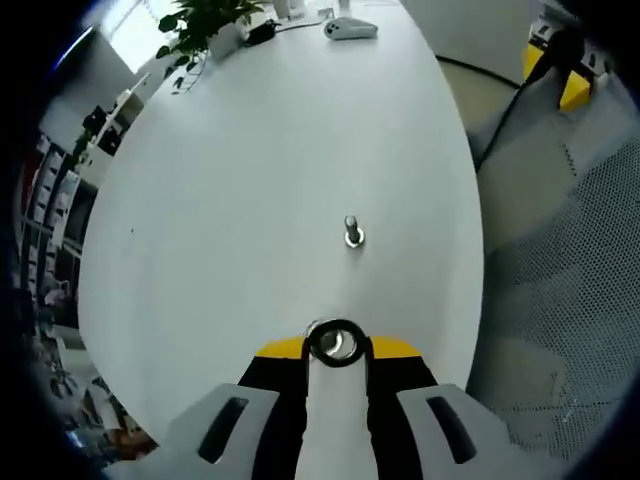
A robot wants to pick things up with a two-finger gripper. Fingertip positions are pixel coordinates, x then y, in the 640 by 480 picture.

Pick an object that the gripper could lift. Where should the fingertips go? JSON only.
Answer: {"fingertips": [[343, 214], [363, 249]]}

